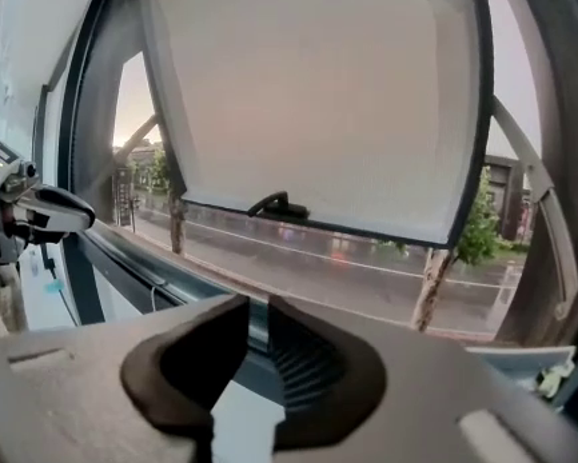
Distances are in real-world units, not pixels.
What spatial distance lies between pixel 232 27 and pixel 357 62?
11.49 inches

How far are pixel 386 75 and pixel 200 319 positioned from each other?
43.1cm

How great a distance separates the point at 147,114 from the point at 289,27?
478mm

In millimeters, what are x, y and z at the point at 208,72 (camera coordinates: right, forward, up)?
(-193, 380, 397)

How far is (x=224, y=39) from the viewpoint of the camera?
319 millimetres

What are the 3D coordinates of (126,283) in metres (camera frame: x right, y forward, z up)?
(-0.241, 0.247, -0.089)

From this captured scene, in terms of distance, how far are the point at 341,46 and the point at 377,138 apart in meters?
0.190

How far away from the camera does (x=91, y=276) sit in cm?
41.6

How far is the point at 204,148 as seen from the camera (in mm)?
520

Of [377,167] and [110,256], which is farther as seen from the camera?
[377,167]

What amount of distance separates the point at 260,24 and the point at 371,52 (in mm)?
238

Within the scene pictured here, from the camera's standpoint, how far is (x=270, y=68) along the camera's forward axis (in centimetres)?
34.1

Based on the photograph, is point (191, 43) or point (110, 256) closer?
point (110, 256)

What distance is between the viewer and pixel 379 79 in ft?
0.957

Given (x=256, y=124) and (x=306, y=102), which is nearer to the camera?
(x=306, y=102)

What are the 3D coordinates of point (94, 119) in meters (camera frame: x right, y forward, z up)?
(-0.480, 0.307, 0.263)

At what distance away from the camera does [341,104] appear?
1.129 feet

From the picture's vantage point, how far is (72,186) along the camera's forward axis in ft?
1.012

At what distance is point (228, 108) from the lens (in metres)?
0.426

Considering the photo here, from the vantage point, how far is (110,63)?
0.283 metres

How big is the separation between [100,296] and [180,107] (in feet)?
2.038
